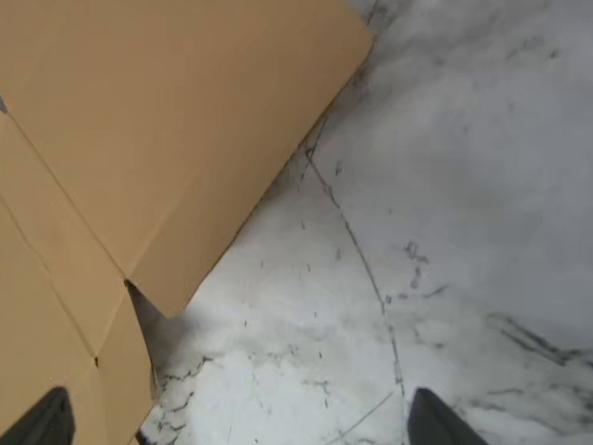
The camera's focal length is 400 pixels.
> how much sideways and how much vertical for the gripper to target the paper box located at (153, 61)
(in mm) Return JSON. Count right and up as positive.
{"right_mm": -47, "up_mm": 54}
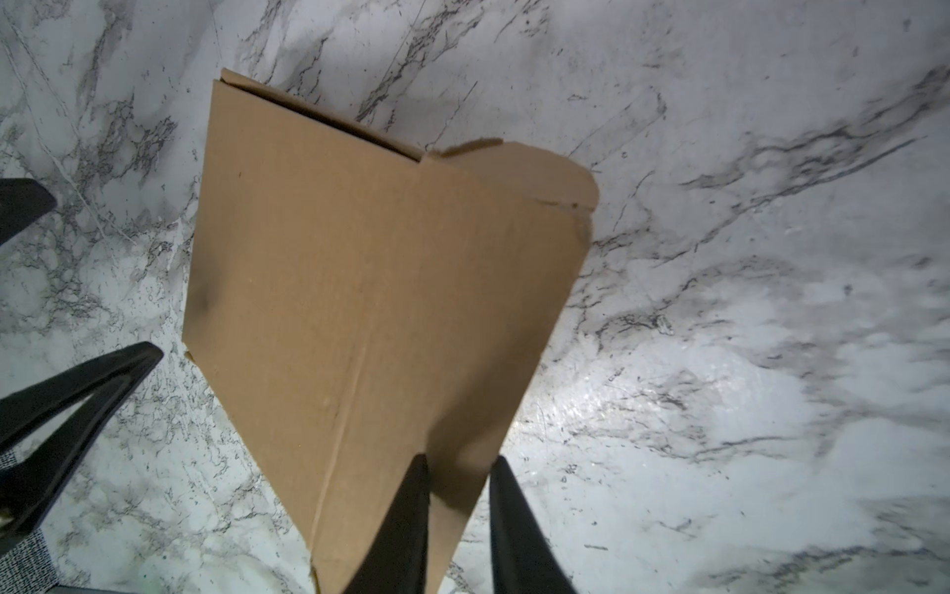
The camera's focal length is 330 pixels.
> how much sideways and how much vertical for the gripper to target the box located at (360, 283)
(in mm) Return JSON. Count right and up as positive.
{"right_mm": -34, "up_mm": 41}
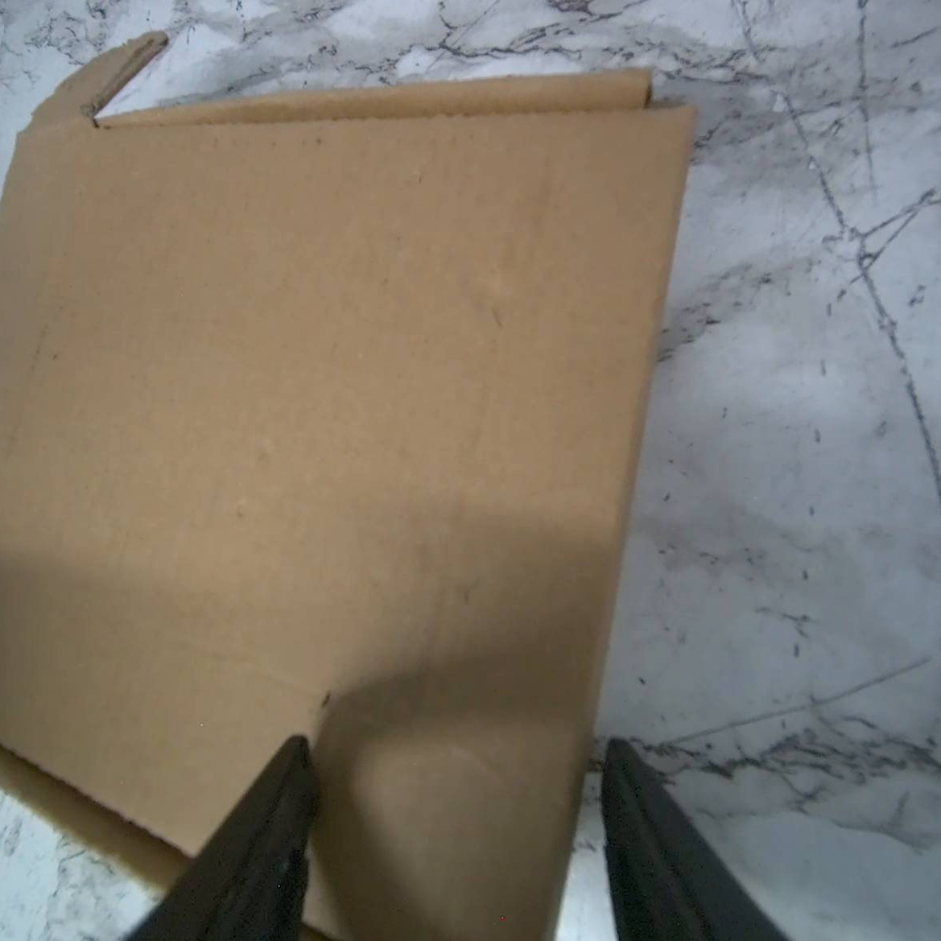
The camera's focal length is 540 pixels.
> how much sideways and how much vertical for the gripper to target the cardboard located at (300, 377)
(in mm) Return JSON. Use signs: + is right and up.
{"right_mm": -37, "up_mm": 53}
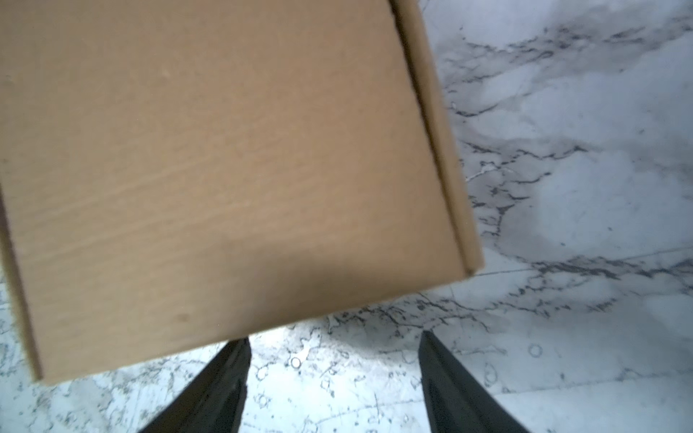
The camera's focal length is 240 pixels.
> how much sideways and how much vertical for the gripper to target the box located at (225, 169)
(in mm) Return JSON. Use signs: + is right and up.
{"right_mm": -33, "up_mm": 66}
